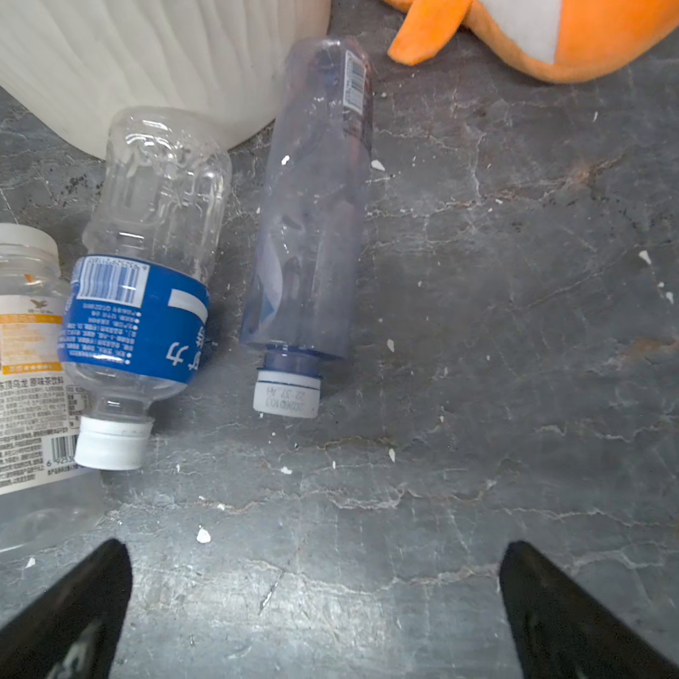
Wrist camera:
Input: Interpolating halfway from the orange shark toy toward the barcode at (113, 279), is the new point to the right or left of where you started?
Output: left
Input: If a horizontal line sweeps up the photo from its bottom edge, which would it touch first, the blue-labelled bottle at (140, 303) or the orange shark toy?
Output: the blue-labelled bottle
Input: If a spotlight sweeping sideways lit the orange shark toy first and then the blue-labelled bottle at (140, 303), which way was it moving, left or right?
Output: left
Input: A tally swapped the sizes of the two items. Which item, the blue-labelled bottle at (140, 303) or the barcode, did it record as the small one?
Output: the blue-labelled bottle
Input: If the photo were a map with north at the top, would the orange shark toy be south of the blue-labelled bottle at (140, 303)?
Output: no
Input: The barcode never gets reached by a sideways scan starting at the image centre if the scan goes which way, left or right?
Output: right
